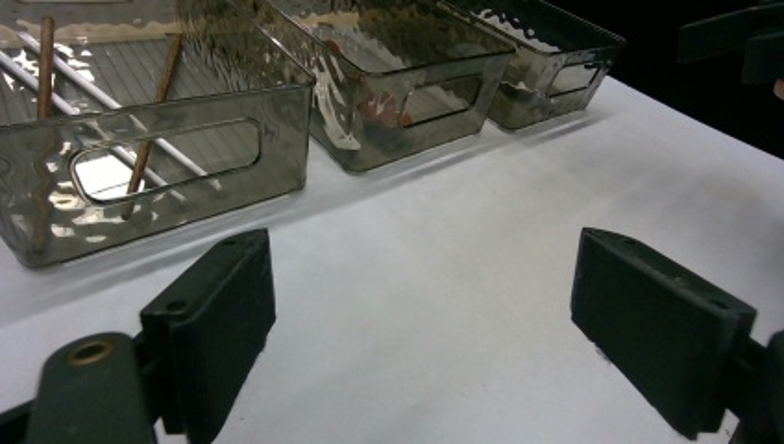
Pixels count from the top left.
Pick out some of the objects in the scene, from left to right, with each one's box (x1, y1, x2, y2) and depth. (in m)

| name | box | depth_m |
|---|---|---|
| white stick | [0, 52, 185, 200] | 0.285 |
| clear gray plastic bin | [0, 0, 314, 266] | 0.177 |
| white stick | [18, 31, 220, 191] | 0.287 |
| brown wooden stick | [31, 17, 55, 253] | 0.167 |
| brown wooden stick | [122, 33, 183, 218] | 0.246 |
| clear gray plastic bin | [231, 0, 514, 172] | 0.248 |
| clear gray plastic bin | [438, 0, 625, 131] | 0.346 |

